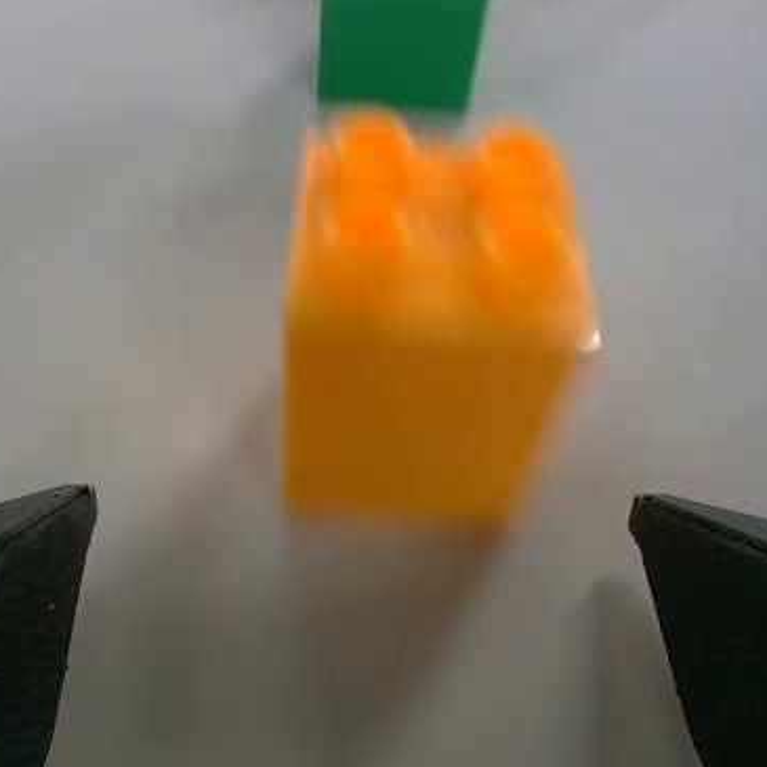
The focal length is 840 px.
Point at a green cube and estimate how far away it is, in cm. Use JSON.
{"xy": [404, 32], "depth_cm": 15.4}
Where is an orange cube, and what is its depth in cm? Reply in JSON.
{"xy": [436, 320], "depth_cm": 8.5}
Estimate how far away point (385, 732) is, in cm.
9.4
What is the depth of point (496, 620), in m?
0.103
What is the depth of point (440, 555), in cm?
10.7
